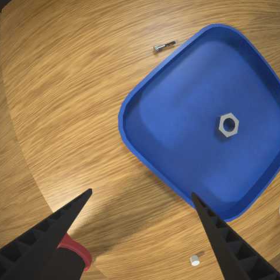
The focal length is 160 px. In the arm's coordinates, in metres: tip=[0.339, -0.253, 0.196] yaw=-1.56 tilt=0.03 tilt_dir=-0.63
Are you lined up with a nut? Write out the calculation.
Nut: pixel (232, 127)
Going straight down, the gripper lands at: (144, 163)
Offset right in the image ≈ 0.133 m
Offset up in the image ≈ 0.060 m
Image right, in the arm's axes = (cos(yaw), sin(yaw)) = (cos(-1.56), sin(-1.56)) = (0.011, -1.000)
Image up, in the arm's axes = (-sin(yaw), cos(yaw)) = (1.000, 0.011)
Move = offset right × image right + offset up × image up = 0.133 × (0.011, -1.000) + 0.060 × (1.000, 0.011) = (0.061, -0.132) m
Target = tip + move = (0.339, -0.253) + (0.061, -0.132) = (0.400, -0.385) m
Length of the move = √(0.061² + (-0.132)²) = 0.145 m
Lined up (within 0.02 m)? 0.145 ≥ 0.02, so no
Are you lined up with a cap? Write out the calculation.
Cap: pixel (194, 260)
Going straight down, the gripper lands at: (144, 163)
Offset right in the image ≈ 0.099 m
Offset up in the image ≈ -0.197 m
Image right, in the arm's axes = (cos(yaw), sin(yaw)) = (cos(-1.56), sin(-1.56)) = (0.011, -1.000)
Image up, in the arm's axes = (-sin(yaw), cos(yaw)) = (1.000, 0.011)
Move = offset right × image right + offset up × image up = 0.099 × (0.011, -1.000) + (-0.197) × (1.000, 0.011) = (-0.196, -0.101) m
Target = tip + move = (0.339, -0.253) + (-0.196, -0.101) = (0.143, -0.354) m
Length of the move = √((-0.196)² + (-0.101)²) = 0.220 m
Lined up (within 0.02 m)? 0.220 ≥ 0.02, so no
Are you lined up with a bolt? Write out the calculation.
Bolt: pixel (162, 46)
Going straight down, the gripper lands at: (144, 163)
Offset right in the image ≈ 0.023 m
Offset up in the image ≈ 0.180 m
Image right, in the arm's axes = (cos(yaw), sin(yaw)) = (cos(-1.56), sin(-1.56)) = (0.011, -1.000)
Image up, in the arm's axes = (-sin(yaw), cos(yaw)) = (1.000, 0.011)
Move = offset right × image right + offset up × image up = 0.023 × (0.011, -1.000) + 0.180 × (1.000, 0.011) = (0.180, -0.021) m
Target = tip + move = (0.339, -0.253) + (0.180, -0.021) = (0.519, -0.274) m
Length of the move = √(0.180² + (-0.021)²) = 0.181 m
Lined up (within 0.02 m)? 0.181 ≥ 0.02, so no
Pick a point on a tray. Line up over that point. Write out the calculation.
Tray: pixel (192, 111)
Going straight down, the gripper lands at: (144, 163)
Offset right in the image ≈ 0.070 m
Offset up in the image ≈ 0.080 m
Image right, in the arm's axes = (cos(yaw), sin(yaw)) = (cos(-1.56), sin(-1.56)) = (0.011, -1.000)
Image up, in the arm's axes = (-sin(yaw), cos(yaw)) = (1.000, 0.011)
Move = offset right × image right + offset up × image up = 0.070 × (0.011, -1.000) + 0.080 × (1.000, 0.011) = (0.081, -0.069) m
Target = tip + move = (0.339, -0.253) + (0.081, -0.069) = (0.420, -0.322) m
Length of the move = √(0.081² + (-0.069)²) = 0.106 m
Lined up to begin with (within 0.02 m)? 0.106 ≥ 0.02, so no
